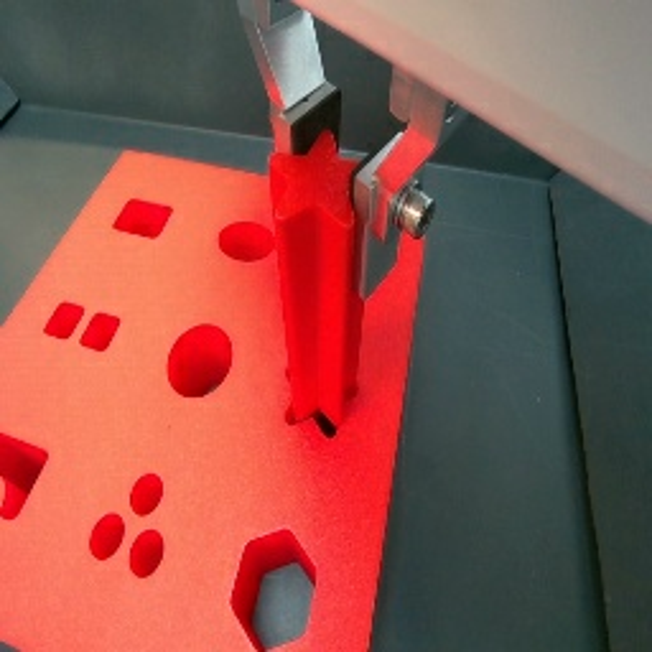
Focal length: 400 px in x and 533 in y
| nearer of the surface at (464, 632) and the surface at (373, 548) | the surface at (373, 548) |
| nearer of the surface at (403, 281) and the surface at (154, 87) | the surface at (403, 281) |
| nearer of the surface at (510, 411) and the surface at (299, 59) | the surface at (299, 59) |
